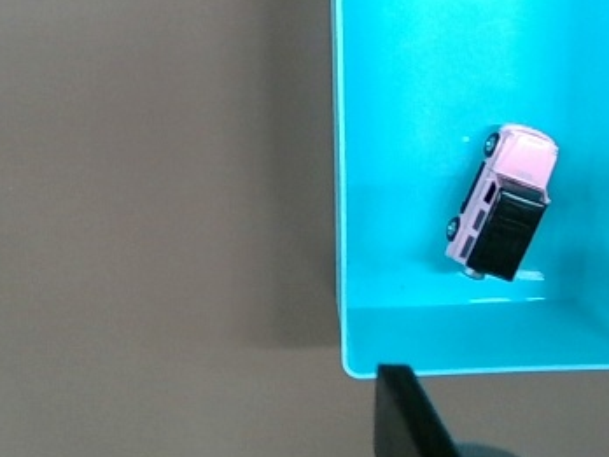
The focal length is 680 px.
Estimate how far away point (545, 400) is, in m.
0.62
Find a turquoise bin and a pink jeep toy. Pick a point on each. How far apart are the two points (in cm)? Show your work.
Turquoise bin: at (552, 34), depth ≈ 55.8 cm
Pink jeep toy: at (490, 235), depth ≈ 54.3 cm
Offset across the image ≈ 17.4 cm
Depth offset = 55.8 − 54.3 = 1.5 cm
Distance = √(offset across the image² + depth offset²) = √(17.4² + 1.5²) = 17.5 cm
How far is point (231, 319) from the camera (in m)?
0.61
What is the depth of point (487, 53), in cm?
56.3
